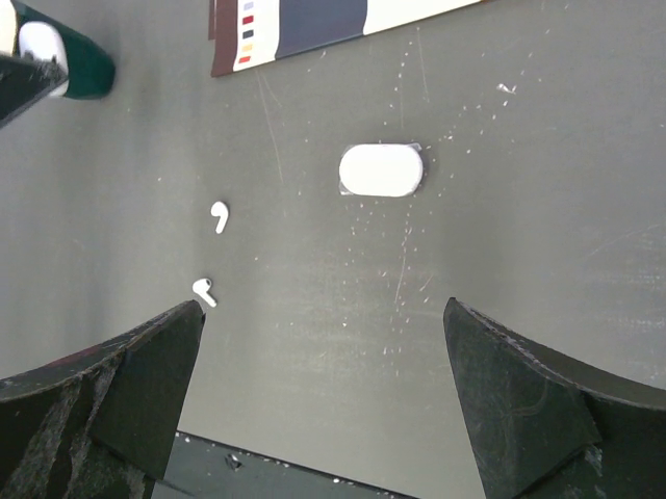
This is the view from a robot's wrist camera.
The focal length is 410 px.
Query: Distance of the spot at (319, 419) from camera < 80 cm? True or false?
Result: True.
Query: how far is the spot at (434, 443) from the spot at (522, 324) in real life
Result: 11.5 cm.
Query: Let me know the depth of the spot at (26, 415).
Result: 6.2 cm.
